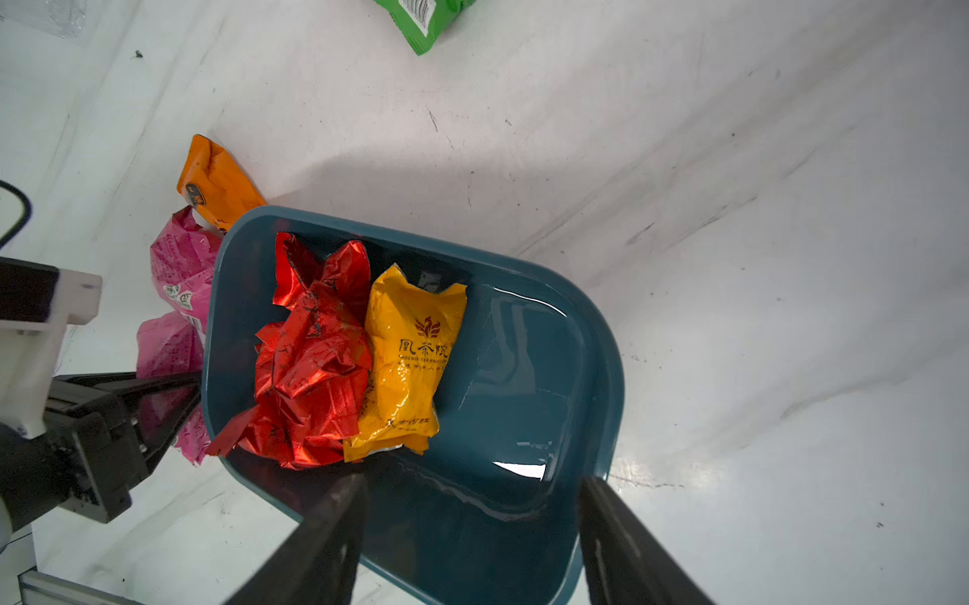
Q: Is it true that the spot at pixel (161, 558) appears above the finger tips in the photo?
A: No.
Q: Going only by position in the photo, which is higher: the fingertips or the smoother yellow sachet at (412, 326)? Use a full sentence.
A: The smoother yellow sachet at (412, 326) is higher in the photo.
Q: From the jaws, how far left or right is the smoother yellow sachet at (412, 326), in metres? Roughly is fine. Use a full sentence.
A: In the left-right direction, the smoother yellow sachet at (412, 326) is displaced from the claw by 0.03 m left.
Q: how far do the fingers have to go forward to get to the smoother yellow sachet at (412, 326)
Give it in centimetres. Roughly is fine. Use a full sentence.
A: The approach-axis offset between the TCP and the smoother yellow sachet at (412, 326) is 9 cm.
